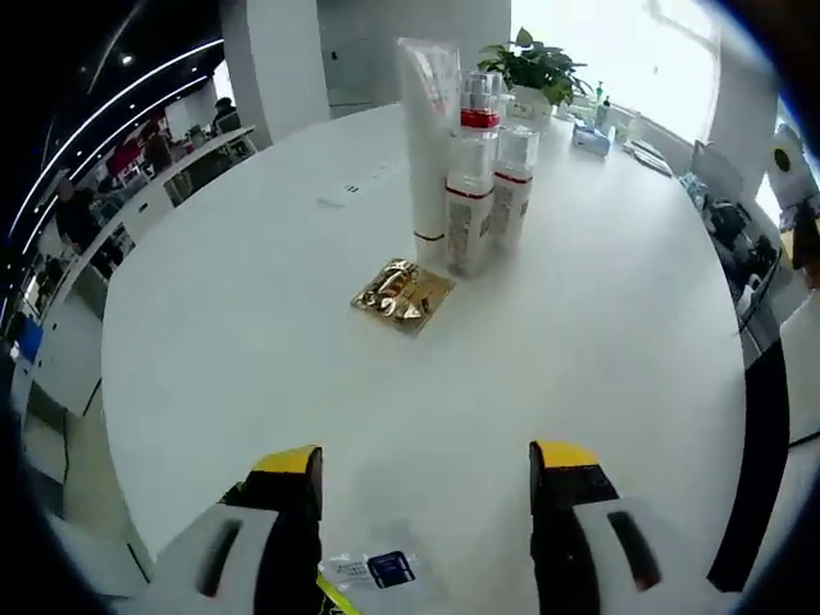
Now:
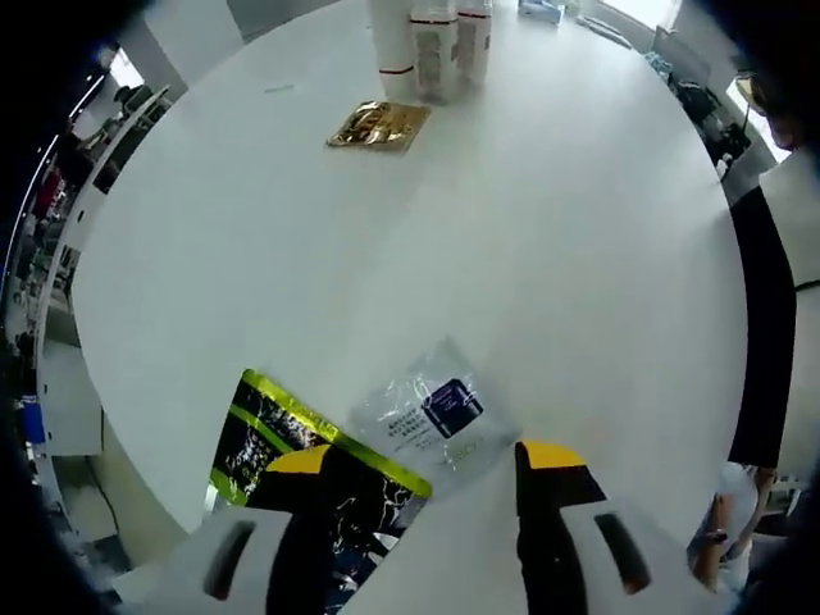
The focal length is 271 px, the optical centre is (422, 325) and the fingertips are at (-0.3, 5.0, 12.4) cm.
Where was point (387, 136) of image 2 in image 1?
[404, 312]
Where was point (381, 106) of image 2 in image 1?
[409, 270]
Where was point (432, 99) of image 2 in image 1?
[458, 272]
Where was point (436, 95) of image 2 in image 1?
[461, 268]
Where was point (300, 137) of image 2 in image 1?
[331, 280]
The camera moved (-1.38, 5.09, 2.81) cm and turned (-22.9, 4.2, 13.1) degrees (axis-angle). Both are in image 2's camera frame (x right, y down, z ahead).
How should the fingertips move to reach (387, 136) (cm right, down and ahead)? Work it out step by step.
In image 1: (404, 312)
Lens distortion: too large to triangulate
Depth ~ 15.9 cm
Right of the camera ~ -2.5 cm
Down from the camera ~ -13.5 cm
Offset = (right, down, depth) - fingertips = (-2.5, -13.5, 15.9) - (-0.3, 5.0, 12.4) = (-2.2, -18.5, 3.5) cm
Between the fingers? no
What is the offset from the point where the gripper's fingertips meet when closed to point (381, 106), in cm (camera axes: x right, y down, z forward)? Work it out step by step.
In image 1: (409, 270)
Lens distortion: too large to triangulate
Depth ~ 16.7 cm
Right of the camera ~ -3.4 cm
Down from the camera ~ -17.9 cm
Offset = (right, down, depth) - fingertips = (-3.4, -17.9, 16.7) - (-0.3, 5.0, 12.4) = (-3.1, -22.9, 4.3) cm
Between the fingers? no
